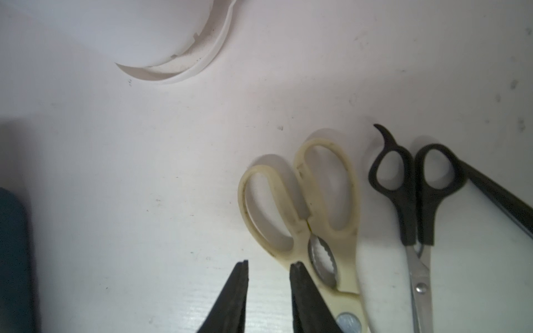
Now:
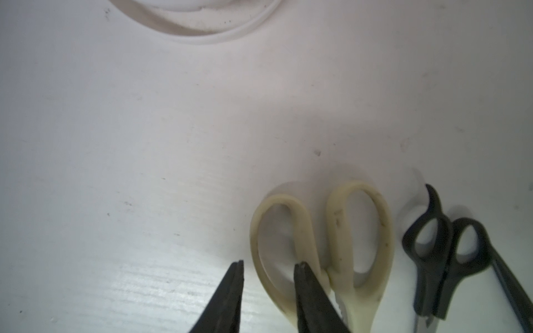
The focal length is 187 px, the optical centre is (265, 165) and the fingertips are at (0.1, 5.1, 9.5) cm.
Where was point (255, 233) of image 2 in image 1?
[242, 198]
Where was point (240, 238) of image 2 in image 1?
[235, 208]
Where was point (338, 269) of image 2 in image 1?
[311, 213]
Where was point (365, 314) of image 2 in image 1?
[345, 247]
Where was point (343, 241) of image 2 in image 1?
[309, 188]
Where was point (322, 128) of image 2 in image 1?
[279, 108]
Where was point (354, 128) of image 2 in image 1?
[305, 99]
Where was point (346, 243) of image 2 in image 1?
[313, 189]
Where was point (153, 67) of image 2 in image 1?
[158, 105]
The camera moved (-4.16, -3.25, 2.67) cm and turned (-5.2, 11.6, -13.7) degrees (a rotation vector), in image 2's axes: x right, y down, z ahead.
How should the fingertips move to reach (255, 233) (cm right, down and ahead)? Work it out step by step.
Same point in image 1: (242, 198)
Lens distortion: small
Corrected for the turn = (242, 198) rotated by (5.2, -11.6, 13.7) degrees = (197, 171)
Disparity in y = 171 - 233 = -62 px
Pixels from centre = 171 - 165 = 6 px
Depth = (focal length × move down - pixels from centre × move ahead) / disparity = (187 × (-3.25) - 6 × 2.67) / (-62) = (-607.75 - 16.02) / (-62) = -623.77 / (-62) = 10.1 cm
Right of the camera ≈ -0.5 cm
Down from the camera ≈ 3.4 cm
From the fingertips = (right, down, depth) - fingertips = (-0.5, 3.4, 10.1) - (0.1, 5.1, 9.5) = (-0.6, -1.7, 0.6) cm
Between the fingers? maybe
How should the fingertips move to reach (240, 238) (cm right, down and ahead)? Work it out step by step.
Same point in image 1: (235, 208)
Lens distortion: small
Corrected for the turn = (235, 208) rotated by (5.2, -11.6, 13.7) degrees = (187, 179)
Disparity in y = 179 - 238 = -59 px
Pixels from centre = 179 - 165 = 14 px
Depth = (focal length × move down - pixels from centre × move ahead) / disparity = (187 × (-3.25) - 14 × 2.67) / (-59) = (-607.75 - 37.38) / (-59) = -645.13 / (-59) = 10.9 cm
Right of the camera ≈ -1.5 cm
Down from the camera ≈ 4.0 cm
From the fingertips = (right, down, depth) - fingertips = (-1.5, 4.0, 10.9) - (0.1, 5.1, 9.5) = (-1.6, -1.1, 1.4) cm
Between the fingers? no
